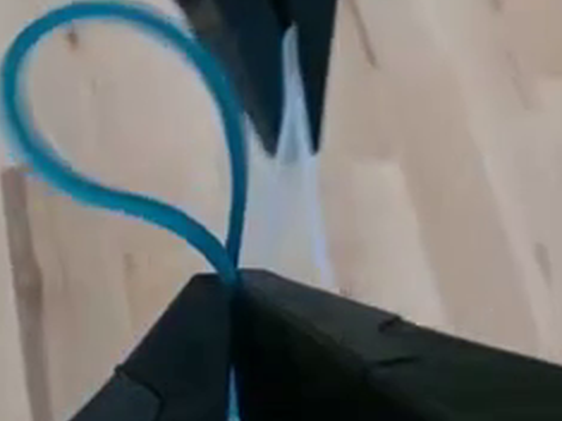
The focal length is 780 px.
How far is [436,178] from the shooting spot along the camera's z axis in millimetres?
368

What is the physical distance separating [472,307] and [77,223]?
0.173 m

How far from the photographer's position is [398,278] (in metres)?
0.347

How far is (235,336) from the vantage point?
0.296 feet

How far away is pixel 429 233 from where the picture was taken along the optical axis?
0.359 meters

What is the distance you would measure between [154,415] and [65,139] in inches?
10.44

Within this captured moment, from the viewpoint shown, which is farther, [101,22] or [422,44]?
[422,44]

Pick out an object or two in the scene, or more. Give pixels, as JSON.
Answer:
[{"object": "teal rubber band", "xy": [113, 127]}]

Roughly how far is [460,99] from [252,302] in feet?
1.022

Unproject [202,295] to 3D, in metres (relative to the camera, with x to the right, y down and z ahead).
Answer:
(-0.010, 0.010, 0.095)

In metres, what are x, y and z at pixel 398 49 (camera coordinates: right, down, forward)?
(0.055, -0.078, 0.383)

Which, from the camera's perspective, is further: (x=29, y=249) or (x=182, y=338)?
(x=29, y=249)

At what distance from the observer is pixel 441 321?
0.347 metres

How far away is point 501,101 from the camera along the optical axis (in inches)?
15.46

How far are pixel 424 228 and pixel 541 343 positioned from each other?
2.73 inches

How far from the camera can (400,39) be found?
1.264 ft

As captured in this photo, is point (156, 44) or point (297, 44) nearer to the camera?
point (297, 44)

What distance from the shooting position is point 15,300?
290mm
